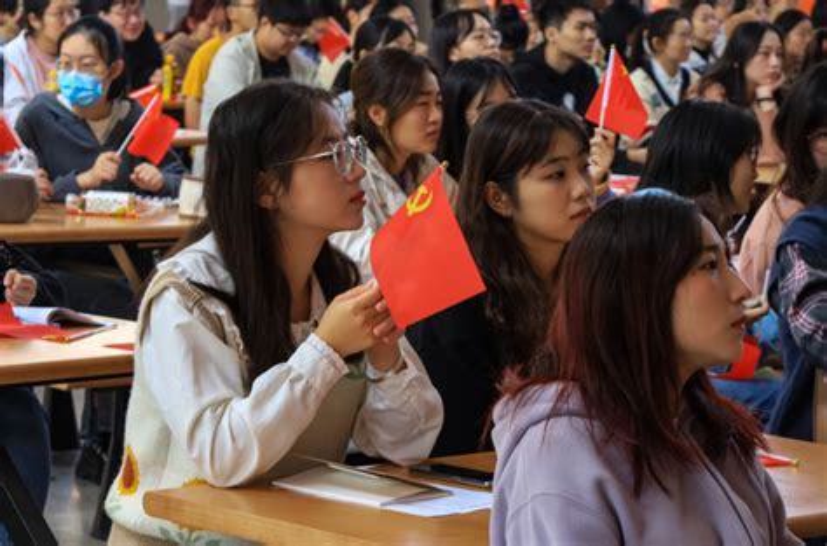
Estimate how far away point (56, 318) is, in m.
3.641
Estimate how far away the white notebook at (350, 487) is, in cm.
254.1
